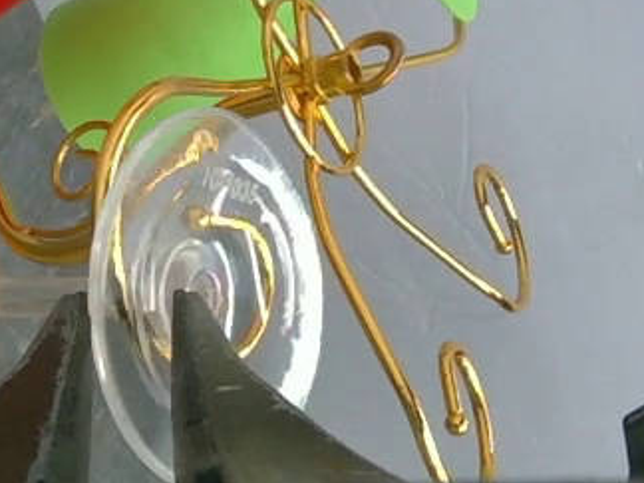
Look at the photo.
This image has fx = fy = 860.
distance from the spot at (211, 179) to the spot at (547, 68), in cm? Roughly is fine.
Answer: 49 cm
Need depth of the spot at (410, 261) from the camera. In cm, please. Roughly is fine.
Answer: 70 cm
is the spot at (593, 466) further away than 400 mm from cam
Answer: Yep
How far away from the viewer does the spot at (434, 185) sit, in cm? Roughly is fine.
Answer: 66 cm
